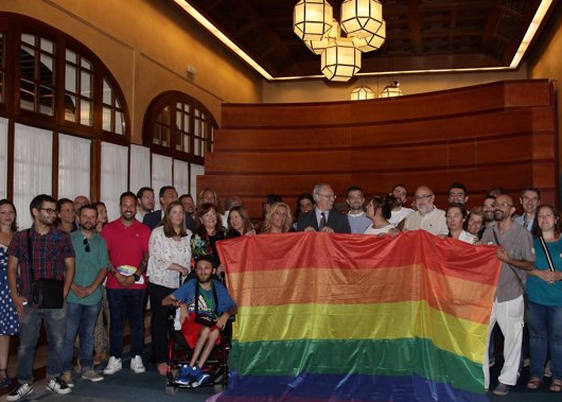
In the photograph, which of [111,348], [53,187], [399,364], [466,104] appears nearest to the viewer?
[399,364]

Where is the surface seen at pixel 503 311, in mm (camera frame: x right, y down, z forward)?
(1668, 827, 4272)

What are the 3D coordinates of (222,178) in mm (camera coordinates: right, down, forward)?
(-902, -340, 8977)

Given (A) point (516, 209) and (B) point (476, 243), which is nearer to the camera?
(B) point (476, 243)

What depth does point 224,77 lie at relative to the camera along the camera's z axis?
1211cm

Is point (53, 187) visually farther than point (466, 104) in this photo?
No

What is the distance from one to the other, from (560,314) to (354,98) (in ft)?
27.1

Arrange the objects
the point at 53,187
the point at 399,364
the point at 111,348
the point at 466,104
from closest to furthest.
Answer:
the point at 399,364 → the point at 111,348 → the point at 53,187 → the point at 466,104

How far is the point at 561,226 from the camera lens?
14.4ft

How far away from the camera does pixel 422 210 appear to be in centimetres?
515

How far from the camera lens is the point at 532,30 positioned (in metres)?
10.3

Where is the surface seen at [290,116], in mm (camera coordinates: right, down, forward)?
(143, -1308, 9010)

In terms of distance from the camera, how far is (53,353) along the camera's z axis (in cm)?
452

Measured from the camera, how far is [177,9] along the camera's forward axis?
389 inches

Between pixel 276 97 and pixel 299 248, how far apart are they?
35.2 feet

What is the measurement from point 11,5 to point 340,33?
528 centimetres

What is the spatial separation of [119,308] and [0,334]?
94cm

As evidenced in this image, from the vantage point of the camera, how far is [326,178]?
889 cm

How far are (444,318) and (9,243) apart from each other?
355 centimetres

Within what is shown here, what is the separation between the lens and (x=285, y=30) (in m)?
11.8

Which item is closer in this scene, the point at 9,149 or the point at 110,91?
the point at 9,149

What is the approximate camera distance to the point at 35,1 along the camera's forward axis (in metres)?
6.51

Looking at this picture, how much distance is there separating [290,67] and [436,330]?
36.3 feet
